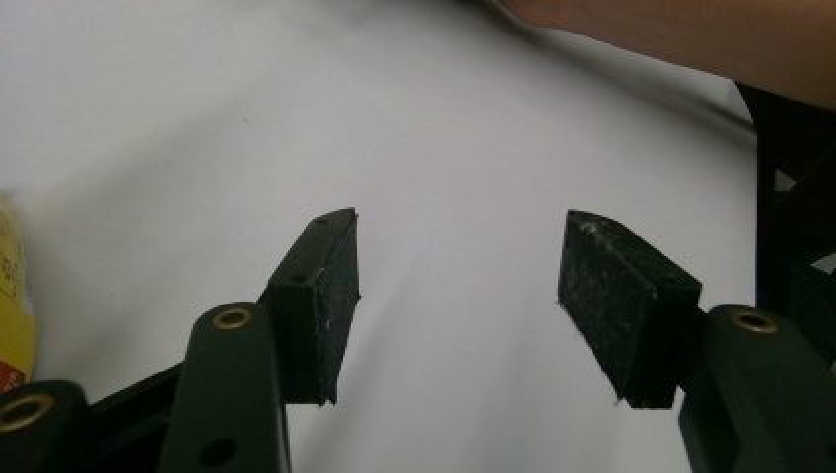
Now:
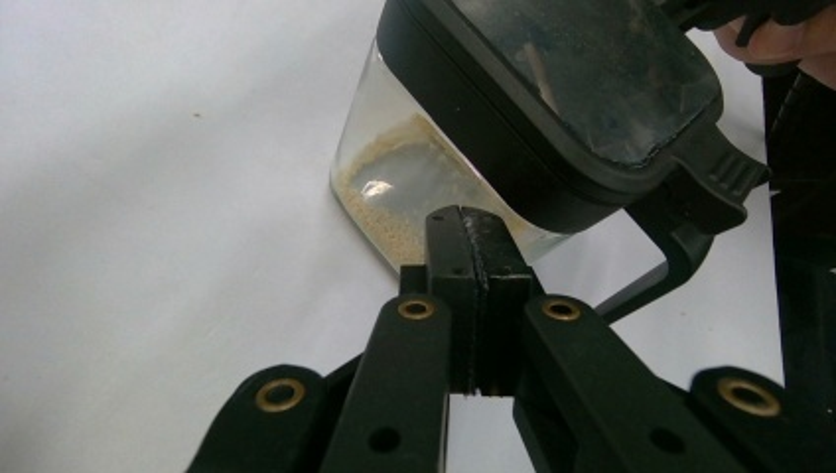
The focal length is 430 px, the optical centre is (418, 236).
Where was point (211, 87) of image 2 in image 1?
[258, 101]
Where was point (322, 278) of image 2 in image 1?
hidden
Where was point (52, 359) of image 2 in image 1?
[142, 286]
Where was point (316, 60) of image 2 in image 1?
[339, 79]
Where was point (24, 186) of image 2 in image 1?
[126, 169]
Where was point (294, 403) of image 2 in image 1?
on the gripper
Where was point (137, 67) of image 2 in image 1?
[204, 87]
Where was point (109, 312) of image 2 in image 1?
[180, 257]
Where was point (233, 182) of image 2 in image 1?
[272, 170]
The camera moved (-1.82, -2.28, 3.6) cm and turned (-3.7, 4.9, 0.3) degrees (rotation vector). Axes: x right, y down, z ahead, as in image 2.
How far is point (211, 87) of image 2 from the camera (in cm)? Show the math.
Match in image 1: (258, 101)
Lens distortion: small
With the camera's turn undone = (258, 101) rotated by (3.7, -4.9, -0.3) degrees = (209, 65)
Shift in y = 65 - 87 = -22 px
Pixels from centre = 65 - 236 = -171 px
Depth = (focal length * move down - pixels from centre * move ahead) / shift = (430 * (-2.28) - (-171) * 3.6) / (-22) = (-980.4 - (-615.6)) / (-22) = -364.8 / (-22) = 16.6 cm
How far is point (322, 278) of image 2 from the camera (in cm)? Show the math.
Match in image 1: hidden, so can't triangulate
Depth by eye: about 14.4 cm
